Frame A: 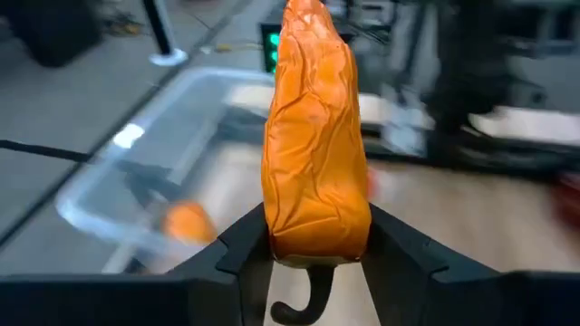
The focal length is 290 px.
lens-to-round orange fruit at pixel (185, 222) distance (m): 0.3
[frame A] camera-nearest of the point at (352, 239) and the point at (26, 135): point at (352, 239)
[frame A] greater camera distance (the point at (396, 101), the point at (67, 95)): point at (67, 95)
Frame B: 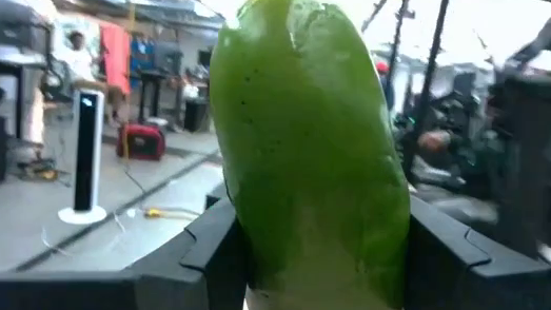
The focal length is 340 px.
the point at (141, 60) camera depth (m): 5.0
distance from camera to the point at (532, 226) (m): 0.4
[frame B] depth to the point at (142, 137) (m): 4.1
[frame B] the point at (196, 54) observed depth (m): 5.2
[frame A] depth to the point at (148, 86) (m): 2.4
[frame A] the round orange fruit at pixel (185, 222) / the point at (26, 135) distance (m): 2.4
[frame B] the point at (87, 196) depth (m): 2.6
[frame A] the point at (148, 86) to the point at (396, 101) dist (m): 2.4
